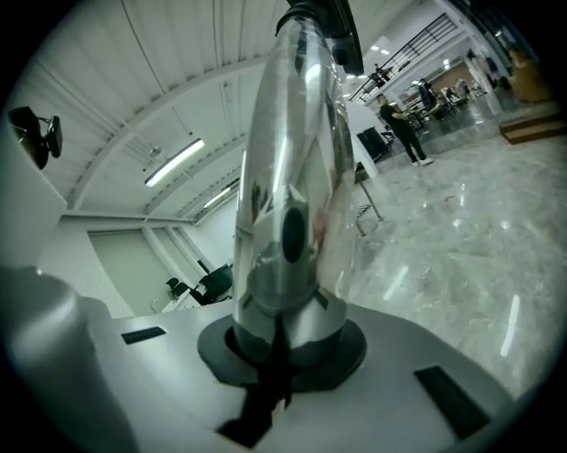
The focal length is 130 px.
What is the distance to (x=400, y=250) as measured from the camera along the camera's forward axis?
39.51 inches

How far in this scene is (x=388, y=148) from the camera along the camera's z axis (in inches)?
130.82

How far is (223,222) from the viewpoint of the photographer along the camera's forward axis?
3992 millimetres

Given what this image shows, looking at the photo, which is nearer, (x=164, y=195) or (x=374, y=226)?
(x=374, y=226)

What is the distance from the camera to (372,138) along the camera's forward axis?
3311 mm

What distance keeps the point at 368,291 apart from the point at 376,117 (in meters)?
5.31

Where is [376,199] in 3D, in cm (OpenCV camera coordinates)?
(167.4, -49.3, 214.7)

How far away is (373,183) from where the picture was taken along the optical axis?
2.89m

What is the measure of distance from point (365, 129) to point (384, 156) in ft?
3.27

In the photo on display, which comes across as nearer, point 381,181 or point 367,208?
point 367,208

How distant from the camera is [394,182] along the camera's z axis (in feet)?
7.02

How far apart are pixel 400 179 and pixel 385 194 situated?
0.57m

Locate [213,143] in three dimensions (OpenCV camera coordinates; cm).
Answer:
(-151.7, -179.7, 245.1)

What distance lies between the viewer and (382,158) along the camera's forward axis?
127.08 inches

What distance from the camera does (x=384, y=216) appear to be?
1.60m

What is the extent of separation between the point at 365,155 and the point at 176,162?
14.355 feet

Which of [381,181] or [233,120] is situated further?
[381,181]
